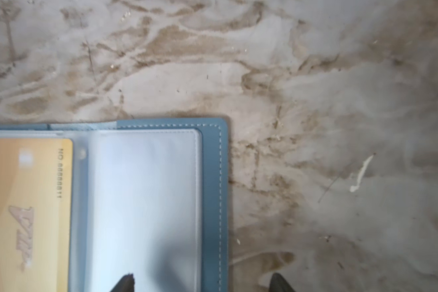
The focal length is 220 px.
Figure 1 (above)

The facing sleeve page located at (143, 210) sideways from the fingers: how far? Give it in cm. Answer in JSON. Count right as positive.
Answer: {"right_cm": -2.8}
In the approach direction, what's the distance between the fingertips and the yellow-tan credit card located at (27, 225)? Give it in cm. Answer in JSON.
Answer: {"estimate_cm": 3.2}
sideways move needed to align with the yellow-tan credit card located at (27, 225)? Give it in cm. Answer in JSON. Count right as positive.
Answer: {"right_cm": -9.3}
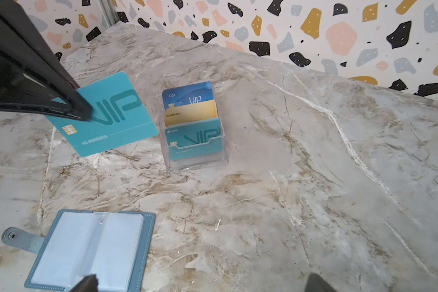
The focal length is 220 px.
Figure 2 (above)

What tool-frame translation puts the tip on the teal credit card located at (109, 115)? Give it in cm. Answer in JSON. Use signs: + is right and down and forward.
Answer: {"right_cm": -7.3, "down_cm": -3.6, "forward_cm": 11.6}
